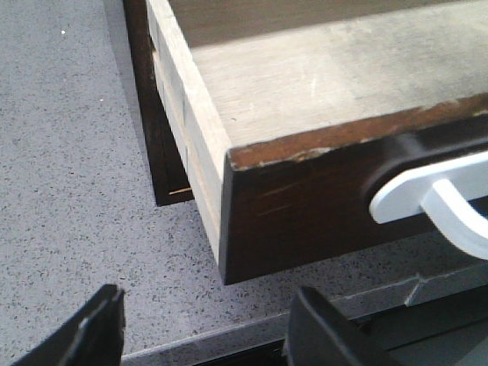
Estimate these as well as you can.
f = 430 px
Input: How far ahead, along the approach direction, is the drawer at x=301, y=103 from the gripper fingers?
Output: Approx. 0.170 m.
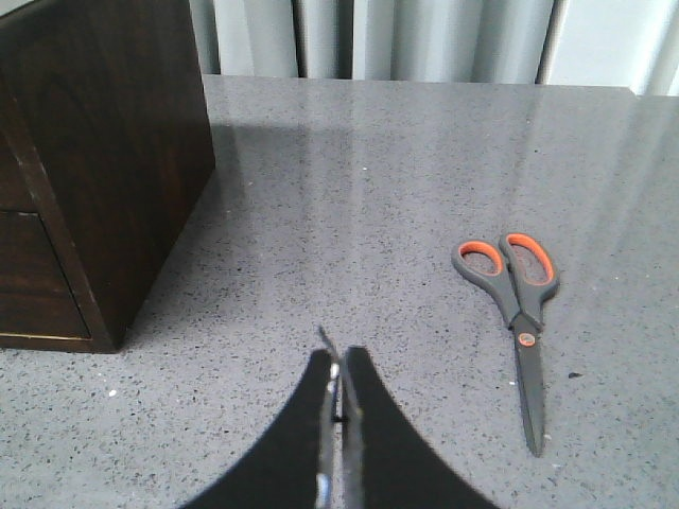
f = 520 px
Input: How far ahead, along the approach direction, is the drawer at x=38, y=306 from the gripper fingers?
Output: Approx. 0.194 m.
